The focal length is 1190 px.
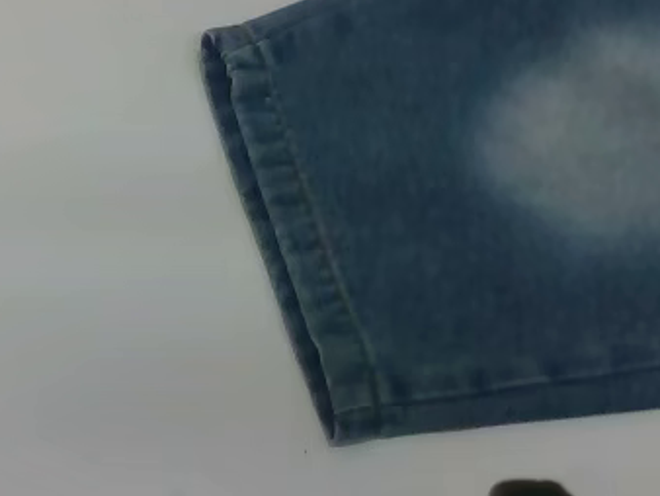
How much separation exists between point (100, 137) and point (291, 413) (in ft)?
0.481

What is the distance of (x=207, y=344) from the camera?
44.5 centimetres

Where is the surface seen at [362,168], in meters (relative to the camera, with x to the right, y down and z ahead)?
(0.013, -0.032, 0.489)

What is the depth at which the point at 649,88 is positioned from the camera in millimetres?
519

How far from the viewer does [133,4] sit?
535mm

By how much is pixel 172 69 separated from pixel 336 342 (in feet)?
0.497

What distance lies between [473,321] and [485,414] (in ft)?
0.125

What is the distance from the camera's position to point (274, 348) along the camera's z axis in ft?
1.467

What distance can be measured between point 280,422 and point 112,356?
0.067 metres

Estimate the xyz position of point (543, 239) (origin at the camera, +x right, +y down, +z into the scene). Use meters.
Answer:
(0.084, -0.003, 0.481)

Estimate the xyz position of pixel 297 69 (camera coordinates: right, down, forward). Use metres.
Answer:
(-0.014, -0.076, 0.512)

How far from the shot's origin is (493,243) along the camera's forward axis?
0.476 meters

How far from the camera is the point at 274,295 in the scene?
461 mm

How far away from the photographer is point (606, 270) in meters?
0.477

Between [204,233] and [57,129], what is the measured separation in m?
0.079

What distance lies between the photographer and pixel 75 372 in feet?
1.416

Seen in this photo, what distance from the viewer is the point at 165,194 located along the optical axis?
481 millimetres

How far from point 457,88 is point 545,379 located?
135mm
